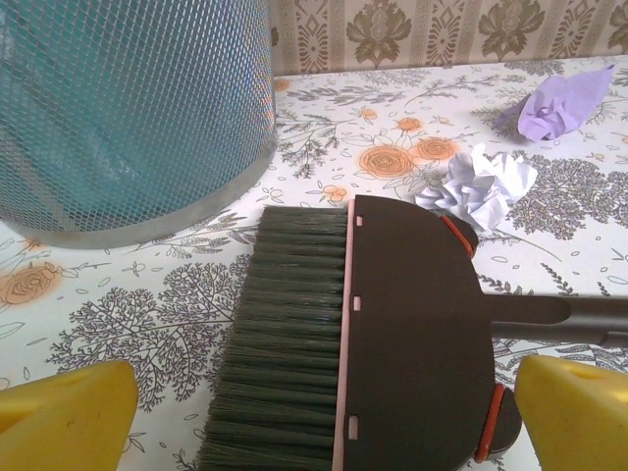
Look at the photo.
<question>Suppose a check flags an error unless the white wad located at (486, 187) sits left of the gripper from the camera's view. Would the check pass?</question>
<answer>no</answer>
<question>Seen from the wrist camera, should the robot steer its gripper right or left to retreat from the lilac wad located at (559, 103)?</question>
<answer>left</answer>
